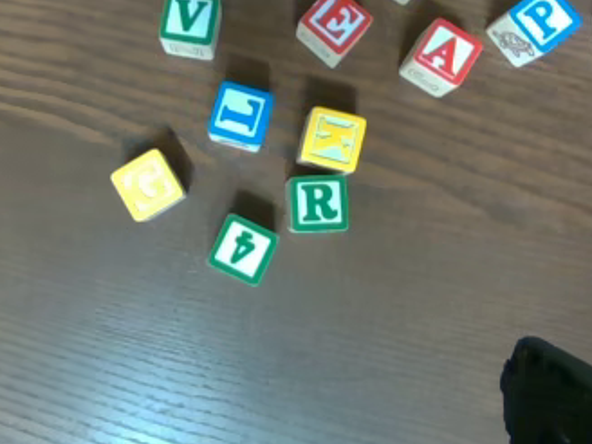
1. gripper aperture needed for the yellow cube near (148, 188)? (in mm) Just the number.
31
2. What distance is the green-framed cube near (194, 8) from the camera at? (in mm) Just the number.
327
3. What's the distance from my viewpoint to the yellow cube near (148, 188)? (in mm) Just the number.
319
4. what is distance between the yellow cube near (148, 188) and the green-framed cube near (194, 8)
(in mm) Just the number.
103
